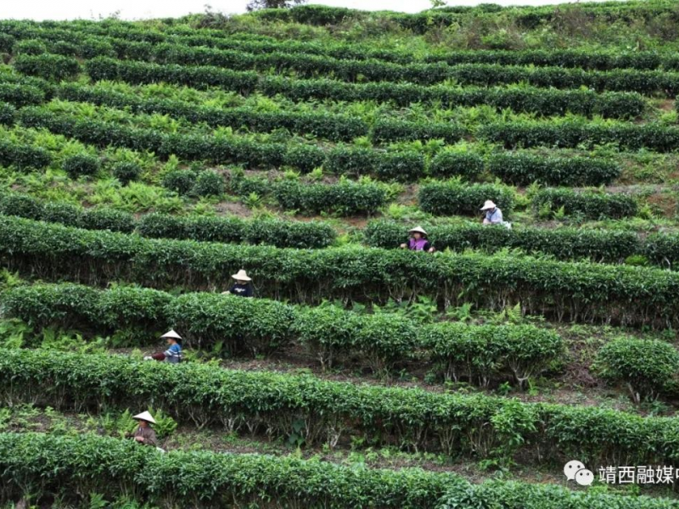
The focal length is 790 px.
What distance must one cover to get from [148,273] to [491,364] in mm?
7527

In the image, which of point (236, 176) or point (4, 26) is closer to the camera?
point (236, 176)

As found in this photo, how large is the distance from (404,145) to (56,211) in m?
9.53

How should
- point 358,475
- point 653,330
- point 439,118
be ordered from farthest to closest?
point 439,118
point 653,330
point 358,475

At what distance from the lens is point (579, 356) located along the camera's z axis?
1381cm

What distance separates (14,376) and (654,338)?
11027 mm

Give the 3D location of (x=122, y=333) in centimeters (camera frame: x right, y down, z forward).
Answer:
(-410, 150, 1511)

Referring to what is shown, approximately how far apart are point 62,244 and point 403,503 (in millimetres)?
9815

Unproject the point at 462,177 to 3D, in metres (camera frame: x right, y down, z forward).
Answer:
(3.20, -2.00, 20.64)

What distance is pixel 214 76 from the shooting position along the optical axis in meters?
27.3

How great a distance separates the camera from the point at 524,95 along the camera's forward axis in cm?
2437

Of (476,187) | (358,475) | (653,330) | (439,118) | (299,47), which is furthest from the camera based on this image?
(299,47)

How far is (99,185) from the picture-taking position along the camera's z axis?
20.5m

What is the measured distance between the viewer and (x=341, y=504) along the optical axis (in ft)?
34.0

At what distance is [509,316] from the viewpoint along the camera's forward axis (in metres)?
14.7

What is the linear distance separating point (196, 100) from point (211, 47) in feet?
18.0

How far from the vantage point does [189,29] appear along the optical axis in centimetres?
3323

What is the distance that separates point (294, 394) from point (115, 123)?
14478 mm

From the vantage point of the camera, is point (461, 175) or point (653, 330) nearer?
point (653, 330)

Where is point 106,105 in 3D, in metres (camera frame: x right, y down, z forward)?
(-7.39, -4.73, 25.34)

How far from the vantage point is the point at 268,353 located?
1463 cm

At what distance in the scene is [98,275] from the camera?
17.1 meters

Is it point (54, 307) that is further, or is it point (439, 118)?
point (439, 118)
